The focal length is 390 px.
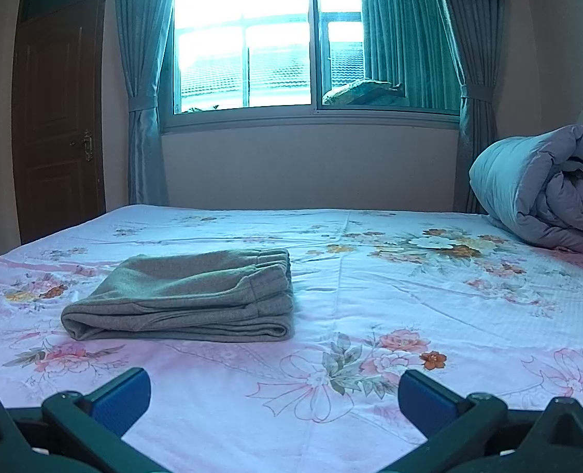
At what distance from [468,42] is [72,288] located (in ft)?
6.345

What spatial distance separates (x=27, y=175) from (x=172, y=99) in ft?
3.748

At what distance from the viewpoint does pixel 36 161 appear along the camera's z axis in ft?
6.896

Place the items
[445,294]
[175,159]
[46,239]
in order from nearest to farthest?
[445,294]
[46,239]
[175,159]

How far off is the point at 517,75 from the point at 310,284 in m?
1.835

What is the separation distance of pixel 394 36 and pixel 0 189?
103.95 inches

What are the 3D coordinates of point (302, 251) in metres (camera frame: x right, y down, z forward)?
(0.023, 0.032, 0.834)

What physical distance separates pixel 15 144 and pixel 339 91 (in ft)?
6.986

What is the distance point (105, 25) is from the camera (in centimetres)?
187.4

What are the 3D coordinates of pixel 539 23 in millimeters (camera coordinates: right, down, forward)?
(1300, -1178, 1502)

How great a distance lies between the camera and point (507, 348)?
0.383 m

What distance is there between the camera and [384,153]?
1.875 meters

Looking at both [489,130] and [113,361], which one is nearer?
[113,361]

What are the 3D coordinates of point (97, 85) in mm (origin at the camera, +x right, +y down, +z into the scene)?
(-1124, -928, 1955)

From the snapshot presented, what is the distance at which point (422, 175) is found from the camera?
73.60 inches

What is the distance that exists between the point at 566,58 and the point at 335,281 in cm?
167.2

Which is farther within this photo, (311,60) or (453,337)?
(311,60)

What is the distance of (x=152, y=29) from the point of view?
1.781 metres

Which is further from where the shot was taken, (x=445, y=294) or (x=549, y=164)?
(x=549, y=164)

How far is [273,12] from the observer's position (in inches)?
75.57

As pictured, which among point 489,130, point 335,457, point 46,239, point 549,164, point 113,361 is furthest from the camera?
point 489,130

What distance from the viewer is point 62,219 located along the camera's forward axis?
7.046 feet

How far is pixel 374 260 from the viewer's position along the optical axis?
73.1 cm
